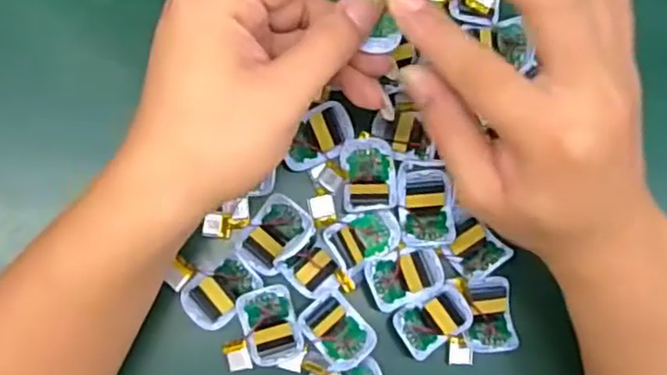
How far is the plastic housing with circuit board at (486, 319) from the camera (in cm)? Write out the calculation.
Edges: (483, 277), (495, 353)
Physical size ~ 4.4 cm
Apparent size = sqrt((495 - 483)**2 + (353 - 277)**2) = 77 px
Focal length ~ 690 px
Distance from the camera = focal length * physical size / apparent size = 690 * 4.4 / 77 = 39.4 cm
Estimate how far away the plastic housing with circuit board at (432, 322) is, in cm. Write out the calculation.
Edges: (400, 340), (466, 301)
Physical size ~ 4.3 cm
Apparent size = sqrt((466 - 400)**2 + (340 - 301)**2) = 77 px
Distance from the camera = focal length * physical size / apparent size = 690 * 4.3 / 77 = 38.5 cm
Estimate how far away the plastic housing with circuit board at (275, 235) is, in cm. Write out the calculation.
Edges: (299, 205), (253, 269)
Physical size ~ 4.3 cm
Apparent size = sqrt((299 - 253)**2 + (269 - 205)**2) = 79 px
Distance from the camera = focal length * physical size / apparent size = 690 * 4.3 / 79 = 37.6 cm
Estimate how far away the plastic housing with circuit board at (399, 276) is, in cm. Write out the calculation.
Edges: (369, 292), (441, 261)
Physical size ~ 4.4 cm
Apparent size = sqrt((441 - 369)**2 + (292 - 261)**2) = 78 px
Distance from the camera = focal length * physical size / apparent size = 690 * 4.4 / 78 = 38.9 cm
